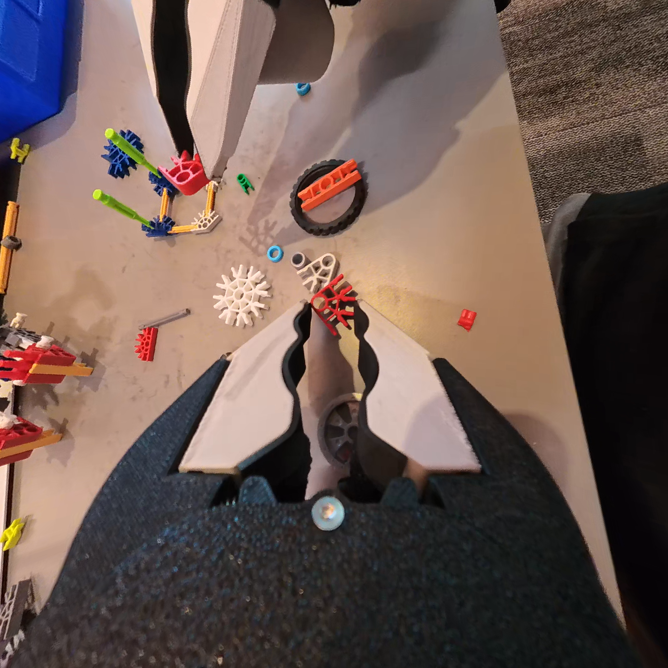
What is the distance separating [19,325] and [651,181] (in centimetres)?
122.6

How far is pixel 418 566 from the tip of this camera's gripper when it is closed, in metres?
0.120

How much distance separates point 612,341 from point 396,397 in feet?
0.537

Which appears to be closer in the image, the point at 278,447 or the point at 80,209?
the point at 278,447

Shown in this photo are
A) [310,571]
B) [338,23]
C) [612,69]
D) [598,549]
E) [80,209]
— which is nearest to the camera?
[310,571]

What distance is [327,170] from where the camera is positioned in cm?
16.7

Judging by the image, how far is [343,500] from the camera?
0.138 m

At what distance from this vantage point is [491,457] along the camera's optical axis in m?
0.065

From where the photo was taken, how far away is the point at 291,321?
0.115 m

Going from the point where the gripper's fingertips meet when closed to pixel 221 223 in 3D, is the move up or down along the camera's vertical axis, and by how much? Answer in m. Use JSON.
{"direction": "up", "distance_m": 0.059}

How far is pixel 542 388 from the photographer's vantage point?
124 mm

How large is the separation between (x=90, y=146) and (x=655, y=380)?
0.421 meters

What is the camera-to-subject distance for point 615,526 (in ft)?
0.506

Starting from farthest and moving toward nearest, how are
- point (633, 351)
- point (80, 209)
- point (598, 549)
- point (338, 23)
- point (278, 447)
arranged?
point (80, 209) → point (338, 23) → point (633, 351) → point (598, 549) → point (278, 447)

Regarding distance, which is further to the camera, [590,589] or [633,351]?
[633,351]

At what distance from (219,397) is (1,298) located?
12.38 inches

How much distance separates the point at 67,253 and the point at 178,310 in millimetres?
132

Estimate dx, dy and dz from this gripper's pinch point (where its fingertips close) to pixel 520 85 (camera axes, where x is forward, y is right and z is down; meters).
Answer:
(0.693, 0.561, -0.735)

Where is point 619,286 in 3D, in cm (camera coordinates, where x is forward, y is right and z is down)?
(16.6, 16.9, -2.8)

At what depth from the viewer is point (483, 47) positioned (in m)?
0.152

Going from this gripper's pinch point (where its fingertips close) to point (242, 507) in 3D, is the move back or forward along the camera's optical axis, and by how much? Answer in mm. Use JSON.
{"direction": "back", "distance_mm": 100}

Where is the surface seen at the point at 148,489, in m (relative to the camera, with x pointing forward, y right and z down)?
(0.059, -0.039, 0.032)

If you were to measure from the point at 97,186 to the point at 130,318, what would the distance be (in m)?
0.125

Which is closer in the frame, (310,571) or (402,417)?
(310,571)

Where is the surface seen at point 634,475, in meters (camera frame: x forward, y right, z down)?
(0.139, 0.150, 0.070)

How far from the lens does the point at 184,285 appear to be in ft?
0.626

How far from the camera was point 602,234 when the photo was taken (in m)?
0.192
